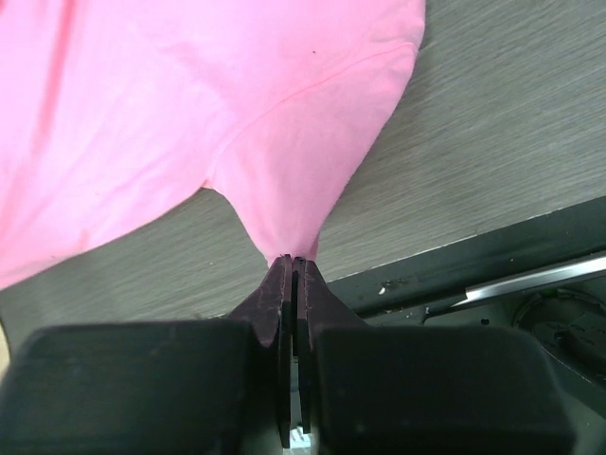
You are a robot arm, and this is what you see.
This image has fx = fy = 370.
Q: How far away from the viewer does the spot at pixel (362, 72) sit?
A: 295 mm, roughly.
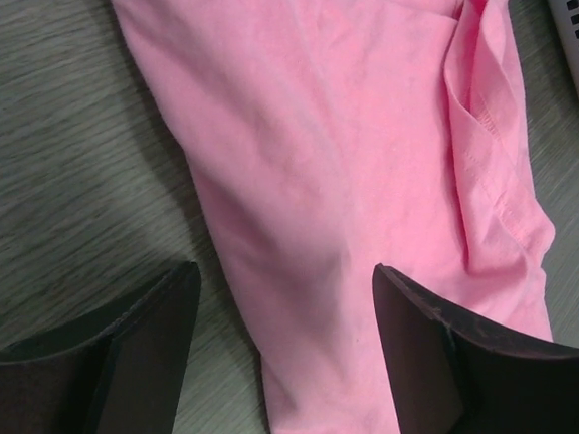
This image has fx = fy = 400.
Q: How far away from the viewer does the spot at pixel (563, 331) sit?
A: 298 mm, roughly.
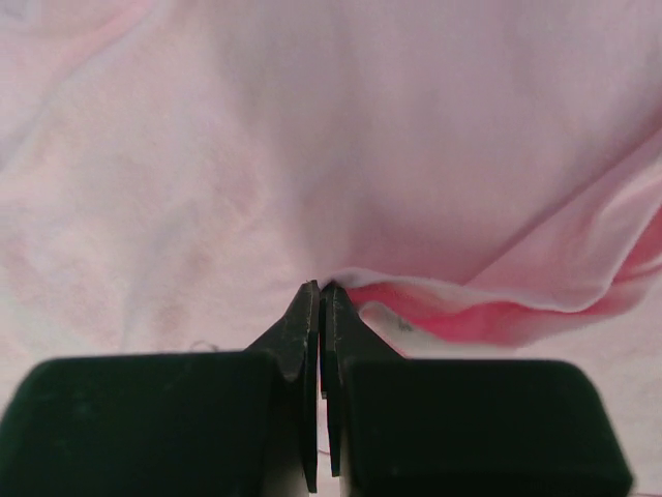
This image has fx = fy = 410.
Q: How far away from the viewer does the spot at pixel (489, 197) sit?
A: 153 mm, roughly.
